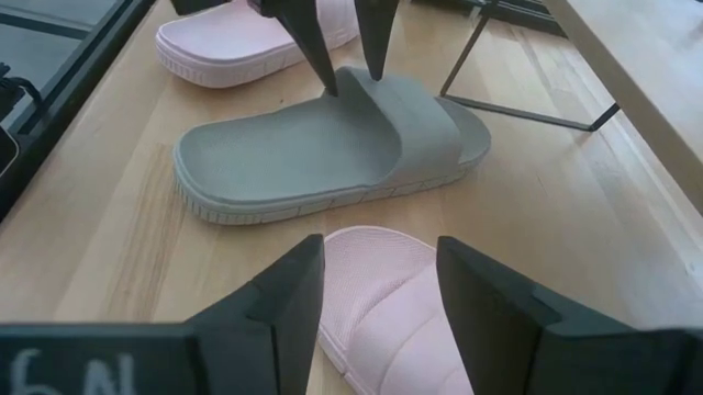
**Question:** The spot at pixel (495, 228): more than 41 centimetres from the lens or not? (Y/N)
**Answer:** N

**Question:** I'm checking: the spot at pixel (121, 263) further than 12 centimetres from the camera? (Y/N)
**Answer:** Y

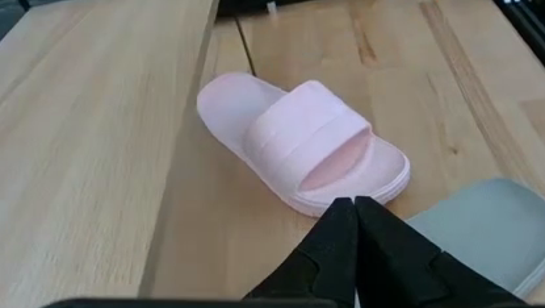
**Question:** The spot at pixel (415, 299): more than 4 centimetres from the lens or not? (Y/N)
**Answer:** Y

**Question:** I'm checking: the spot at pixel (280, 288) further than 4 centimetres from the camera? (Y/N)
**Answer:** Y

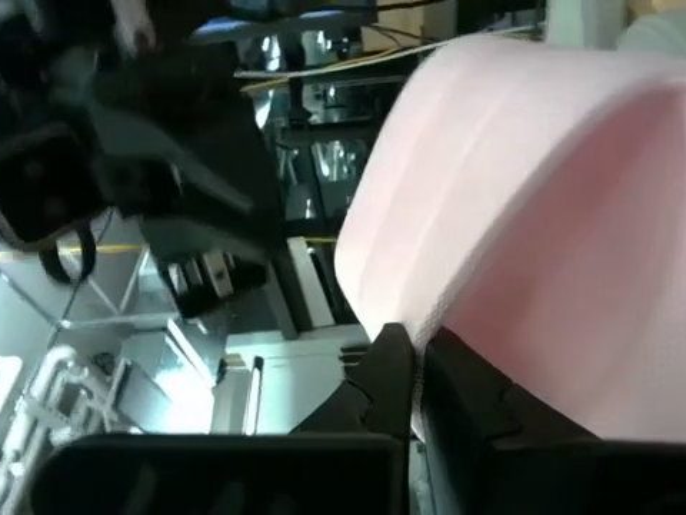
**Question:** The spot at pixel (310, 391): more than 660 centimetres from the lens or not? (Y/N)
**Answer:** N

**Question:** I'm checking: the spot at pixel (16, 441) further than 380 centimetres from the camera? (Y/N)
**Answer:** N

